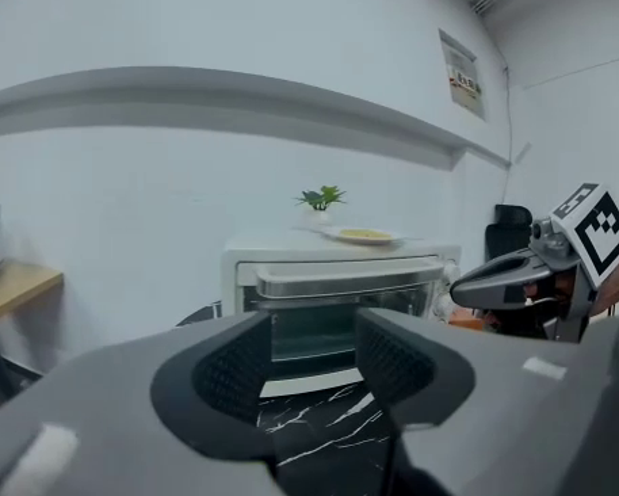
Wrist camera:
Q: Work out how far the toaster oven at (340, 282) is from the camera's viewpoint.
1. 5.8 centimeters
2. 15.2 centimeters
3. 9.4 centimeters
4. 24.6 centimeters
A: 4. 24.6 centimeters
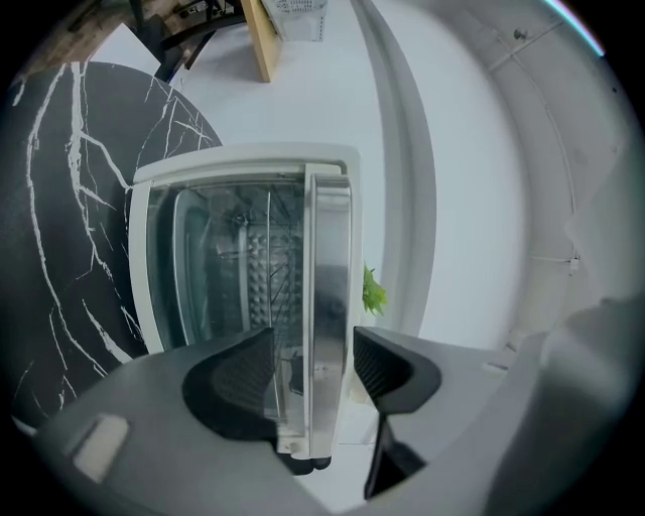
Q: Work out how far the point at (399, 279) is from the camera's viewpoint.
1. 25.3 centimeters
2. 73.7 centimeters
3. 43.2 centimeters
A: 2. 73.7 centimeters
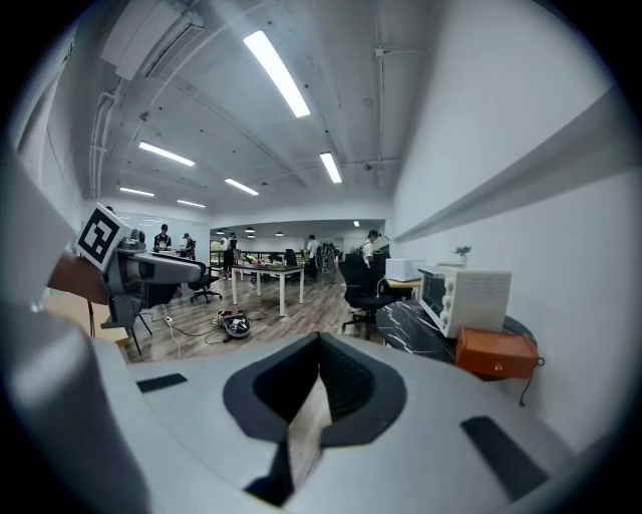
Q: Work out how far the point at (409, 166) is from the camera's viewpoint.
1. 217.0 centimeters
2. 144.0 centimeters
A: 1. 217.0 centimeters
